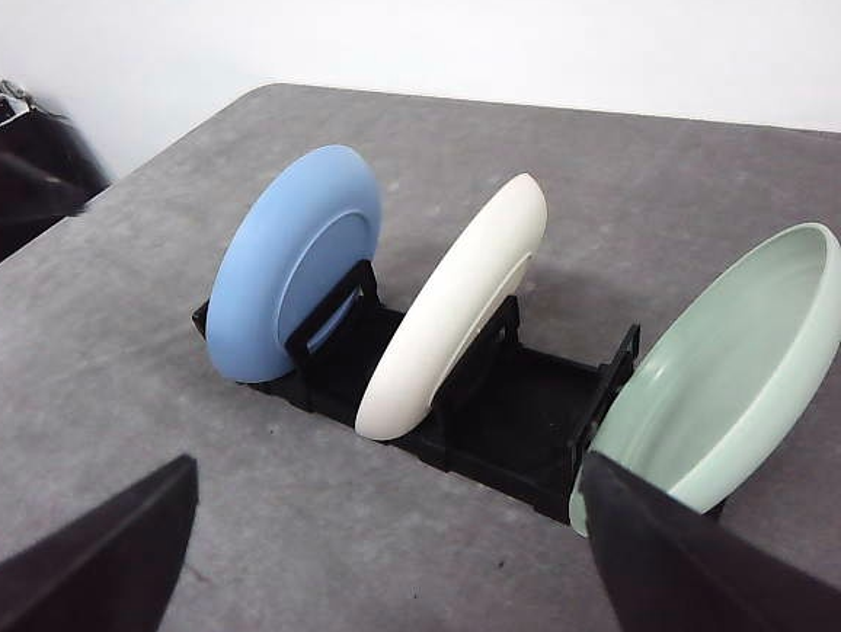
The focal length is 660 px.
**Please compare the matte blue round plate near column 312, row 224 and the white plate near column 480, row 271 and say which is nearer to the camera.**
the white plate

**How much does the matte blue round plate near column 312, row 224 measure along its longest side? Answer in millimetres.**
182 millimetres

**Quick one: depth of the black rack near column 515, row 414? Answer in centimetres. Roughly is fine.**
47 centimetres

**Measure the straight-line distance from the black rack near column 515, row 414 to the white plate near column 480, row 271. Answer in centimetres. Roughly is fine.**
18 centimetres

